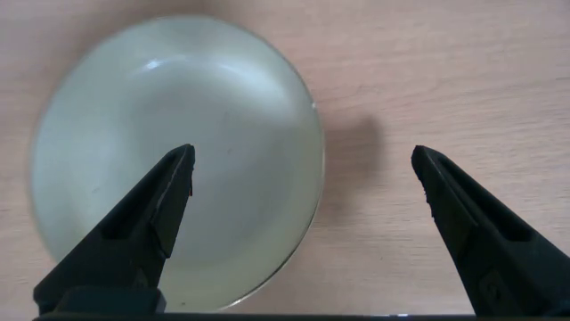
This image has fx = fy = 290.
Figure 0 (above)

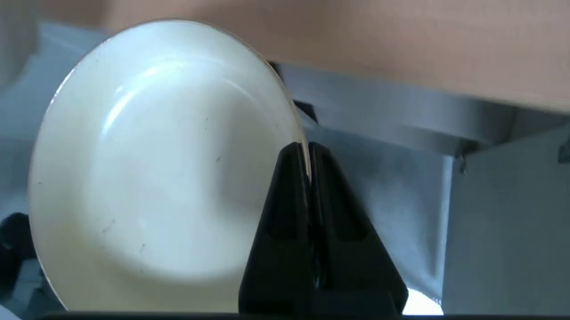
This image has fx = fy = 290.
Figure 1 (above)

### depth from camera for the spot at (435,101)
48.3 centimetres

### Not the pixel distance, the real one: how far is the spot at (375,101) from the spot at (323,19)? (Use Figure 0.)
6.0 centimetres

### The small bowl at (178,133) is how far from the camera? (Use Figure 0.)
16.3 centimetres

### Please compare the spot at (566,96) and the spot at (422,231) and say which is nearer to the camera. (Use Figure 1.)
the spot at (566,96)

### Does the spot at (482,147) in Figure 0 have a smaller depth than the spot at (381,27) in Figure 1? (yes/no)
yes

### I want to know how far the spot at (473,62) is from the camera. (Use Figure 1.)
17.6 centimetres

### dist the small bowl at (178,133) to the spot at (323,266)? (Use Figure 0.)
10.4 centimetres

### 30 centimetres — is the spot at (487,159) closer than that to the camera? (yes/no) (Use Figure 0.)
yes

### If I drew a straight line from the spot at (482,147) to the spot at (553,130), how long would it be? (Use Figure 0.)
3.7 centimetres

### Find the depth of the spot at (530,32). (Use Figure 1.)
16.8 centimetres

